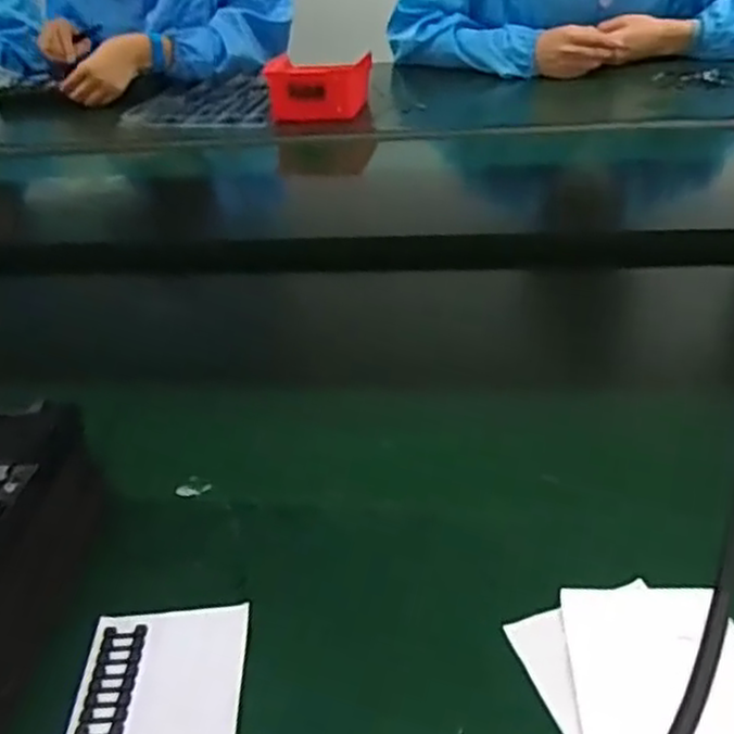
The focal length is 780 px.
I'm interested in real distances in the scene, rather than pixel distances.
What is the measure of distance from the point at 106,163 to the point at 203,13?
1.483 feet

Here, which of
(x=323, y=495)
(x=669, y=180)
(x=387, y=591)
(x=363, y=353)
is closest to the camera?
(x=387, y=591)

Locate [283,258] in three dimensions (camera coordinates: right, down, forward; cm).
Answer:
(-11.0, -14.3, 102.6)

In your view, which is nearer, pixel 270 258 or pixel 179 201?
pixel 270 258

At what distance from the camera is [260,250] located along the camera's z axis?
1013 millimetres

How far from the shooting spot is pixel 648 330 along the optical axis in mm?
1158

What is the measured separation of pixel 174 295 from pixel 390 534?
0.747m

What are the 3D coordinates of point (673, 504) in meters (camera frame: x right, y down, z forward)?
(0.158, 0.071, 0.400)

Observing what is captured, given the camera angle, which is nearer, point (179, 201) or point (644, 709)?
point (644, 709)

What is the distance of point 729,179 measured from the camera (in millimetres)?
1210

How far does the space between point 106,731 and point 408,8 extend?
1116 millimetres

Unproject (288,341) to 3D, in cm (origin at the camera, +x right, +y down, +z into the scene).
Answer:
(-12.8, -4.1, 126.0)

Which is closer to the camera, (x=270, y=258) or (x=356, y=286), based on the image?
(x=270, y=258)

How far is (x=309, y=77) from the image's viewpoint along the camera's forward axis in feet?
3.220

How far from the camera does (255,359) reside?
1.219 meters

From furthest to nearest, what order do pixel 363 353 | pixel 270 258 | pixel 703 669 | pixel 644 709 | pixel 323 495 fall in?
pixel 363 353 > pixel 270 258 > pixel 323 495 > pixel 644 709 > pixel 703 669

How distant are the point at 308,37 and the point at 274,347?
4.750ft

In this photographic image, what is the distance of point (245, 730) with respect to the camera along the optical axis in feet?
1.015

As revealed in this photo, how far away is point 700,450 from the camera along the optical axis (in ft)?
1.495

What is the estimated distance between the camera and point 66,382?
3.106 ft

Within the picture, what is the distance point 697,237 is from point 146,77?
0.844 meters

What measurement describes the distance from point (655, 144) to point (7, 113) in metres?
0.997

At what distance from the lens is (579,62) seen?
1072 millimetres
